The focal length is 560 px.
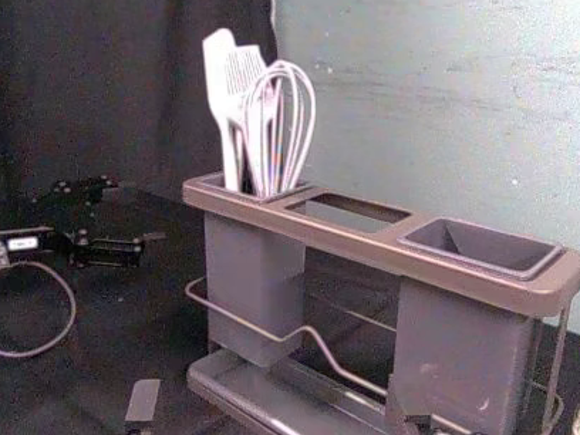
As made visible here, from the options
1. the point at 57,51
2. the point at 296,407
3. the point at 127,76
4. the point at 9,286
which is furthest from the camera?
the point at 127,76

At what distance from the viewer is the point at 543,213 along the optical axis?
2.622 ft

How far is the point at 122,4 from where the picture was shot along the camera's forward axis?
0.846 meters

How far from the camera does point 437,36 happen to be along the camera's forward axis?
2.676 ft

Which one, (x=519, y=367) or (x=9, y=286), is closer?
(x=519, y=367)

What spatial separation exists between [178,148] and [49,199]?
1.798 feet

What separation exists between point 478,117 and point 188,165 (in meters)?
0.493

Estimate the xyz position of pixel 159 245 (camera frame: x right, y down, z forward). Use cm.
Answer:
(-15.9, 3.4, 67.6)

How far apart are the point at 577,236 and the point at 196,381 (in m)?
0.589

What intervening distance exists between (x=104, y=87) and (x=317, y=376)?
64.2cm

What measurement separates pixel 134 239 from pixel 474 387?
0.271 meters

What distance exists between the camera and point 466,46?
2.607 ft

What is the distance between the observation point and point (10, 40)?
763mm

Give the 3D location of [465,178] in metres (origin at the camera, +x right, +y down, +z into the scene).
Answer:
(0.258, -0.059, 0.853)

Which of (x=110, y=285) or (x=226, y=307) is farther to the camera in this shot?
(x=110, y=285)

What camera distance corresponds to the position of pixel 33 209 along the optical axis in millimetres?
436

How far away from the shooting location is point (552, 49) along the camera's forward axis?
732 millimetres

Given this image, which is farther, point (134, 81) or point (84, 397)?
point (134, 81)

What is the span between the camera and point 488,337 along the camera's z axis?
26.5cm

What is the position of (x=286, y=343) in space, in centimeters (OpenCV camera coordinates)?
(-0.3, 8.6, 39.2)

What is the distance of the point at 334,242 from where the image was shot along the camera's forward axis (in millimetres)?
297

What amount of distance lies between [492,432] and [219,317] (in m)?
0.188

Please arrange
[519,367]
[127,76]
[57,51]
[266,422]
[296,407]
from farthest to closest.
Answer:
[127,76] > [57,51] > [296,407] > [266,422] > [519,367]
